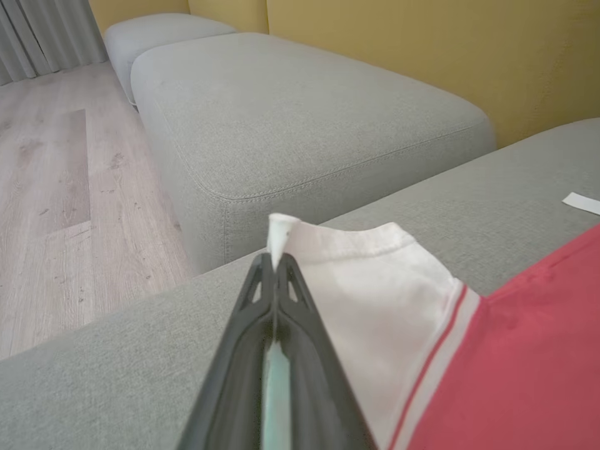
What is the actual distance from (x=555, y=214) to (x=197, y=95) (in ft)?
2.021

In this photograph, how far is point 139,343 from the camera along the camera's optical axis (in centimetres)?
20.1

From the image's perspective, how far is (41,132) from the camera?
1.447 m

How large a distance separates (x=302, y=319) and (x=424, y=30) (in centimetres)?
82.0

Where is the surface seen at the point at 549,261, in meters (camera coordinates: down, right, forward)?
(0.026, 0.176, 0.224)

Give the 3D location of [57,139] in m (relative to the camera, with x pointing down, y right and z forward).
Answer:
(-0.423, -1.180, 1.379)

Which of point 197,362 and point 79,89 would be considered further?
point 79,89

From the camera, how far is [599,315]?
0.188m

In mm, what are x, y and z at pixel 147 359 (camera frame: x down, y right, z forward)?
(89, -100, 189)

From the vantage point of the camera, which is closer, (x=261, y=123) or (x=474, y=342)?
(x=474, y=342)

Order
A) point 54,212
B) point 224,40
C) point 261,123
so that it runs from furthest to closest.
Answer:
1. point 224,40
2. point 54,212
3. point 261,123

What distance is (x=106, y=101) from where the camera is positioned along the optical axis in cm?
173.6

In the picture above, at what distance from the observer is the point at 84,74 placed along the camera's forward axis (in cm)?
230.3

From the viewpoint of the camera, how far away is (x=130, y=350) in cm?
19.6

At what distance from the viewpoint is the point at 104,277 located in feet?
2.383

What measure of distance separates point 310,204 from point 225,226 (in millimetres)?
119

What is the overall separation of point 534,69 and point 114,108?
1.856 meters

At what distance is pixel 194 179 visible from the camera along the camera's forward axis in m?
0.445

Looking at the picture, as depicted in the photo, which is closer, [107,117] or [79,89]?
[107,117]

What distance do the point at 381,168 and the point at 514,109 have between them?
349 millimetres

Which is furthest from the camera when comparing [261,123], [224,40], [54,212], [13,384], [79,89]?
[79,89]

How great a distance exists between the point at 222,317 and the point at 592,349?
22.2cm

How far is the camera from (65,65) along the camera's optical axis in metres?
2.486
